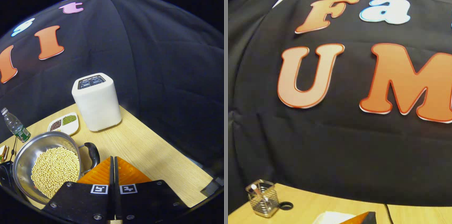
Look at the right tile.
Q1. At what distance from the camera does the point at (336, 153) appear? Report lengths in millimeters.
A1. Looks like 660 mm.

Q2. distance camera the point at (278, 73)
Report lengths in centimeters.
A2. Roughly 74.7 cm from the viewpoint.

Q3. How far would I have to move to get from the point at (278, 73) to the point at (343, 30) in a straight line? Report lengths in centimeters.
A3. roughly 35.3 cm

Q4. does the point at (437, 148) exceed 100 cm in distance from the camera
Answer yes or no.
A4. No

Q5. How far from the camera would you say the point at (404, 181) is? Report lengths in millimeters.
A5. Around 582 mm.

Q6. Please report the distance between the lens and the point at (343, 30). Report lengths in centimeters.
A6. It's roughly 68.2 cm from the lens.

